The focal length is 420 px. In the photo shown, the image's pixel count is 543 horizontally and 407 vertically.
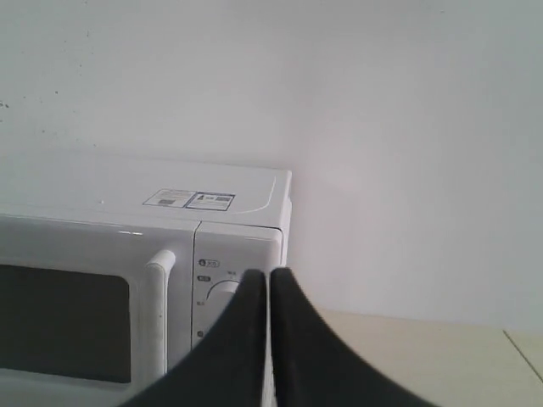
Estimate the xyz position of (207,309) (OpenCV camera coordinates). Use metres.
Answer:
(-0.058, 0.115, 0.388)

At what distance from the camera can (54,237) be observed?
393 millimetres

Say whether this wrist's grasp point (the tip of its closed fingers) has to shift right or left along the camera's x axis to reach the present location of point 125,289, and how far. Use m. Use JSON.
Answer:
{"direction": "left", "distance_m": 0.141}

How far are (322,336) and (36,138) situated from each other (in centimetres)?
77.0

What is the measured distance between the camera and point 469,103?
0.632m

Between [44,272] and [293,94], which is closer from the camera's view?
[44,272]

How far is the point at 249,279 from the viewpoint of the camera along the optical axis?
0.107 metres

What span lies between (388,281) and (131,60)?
0.561 metres

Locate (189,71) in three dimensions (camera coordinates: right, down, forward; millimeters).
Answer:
(-128, -181, 664)

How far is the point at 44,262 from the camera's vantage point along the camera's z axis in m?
0.400

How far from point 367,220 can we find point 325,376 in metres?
0.649

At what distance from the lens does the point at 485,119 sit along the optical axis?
636 millimetres

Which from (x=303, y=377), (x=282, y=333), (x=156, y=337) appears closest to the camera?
(x=303, y=377)

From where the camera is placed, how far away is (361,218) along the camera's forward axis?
2.289 feet

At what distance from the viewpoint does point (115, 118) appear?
698mm

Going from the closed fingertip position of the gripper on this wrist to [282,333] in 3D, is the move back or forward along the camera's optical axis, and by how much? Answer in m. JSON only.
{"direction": "back", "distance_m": 0.030}

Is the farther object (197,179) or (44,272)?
(197,179)

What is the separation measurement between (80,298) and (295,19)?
47.4 centimetres

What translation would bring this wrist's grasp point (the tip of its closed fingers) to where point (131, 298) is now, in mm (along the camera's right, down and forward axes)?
(-135, 76, 287)

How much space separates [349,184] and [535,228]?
0.988ft

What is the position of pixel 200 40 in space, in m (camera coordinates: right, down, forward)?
(-0.108, -0.225, 0.650)

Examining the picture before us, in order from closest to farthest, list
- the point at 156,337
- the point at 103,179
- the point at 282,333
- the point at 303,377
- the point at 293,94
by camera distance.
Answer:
the point at 303,377 < the point at 282,333 < the point at 156,337 < the point at 103,179 < the point at 293,94

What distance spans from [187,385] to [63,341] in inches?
17.30

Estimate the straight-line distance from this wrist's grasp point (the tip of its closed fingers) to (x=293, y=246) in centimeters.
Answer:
60.9

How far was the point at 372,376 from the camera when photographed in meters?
0.068

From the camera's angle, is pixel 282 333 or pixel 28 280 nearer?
pixel 282 333

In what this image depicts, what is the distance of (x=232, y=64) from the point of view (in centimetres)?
65.4
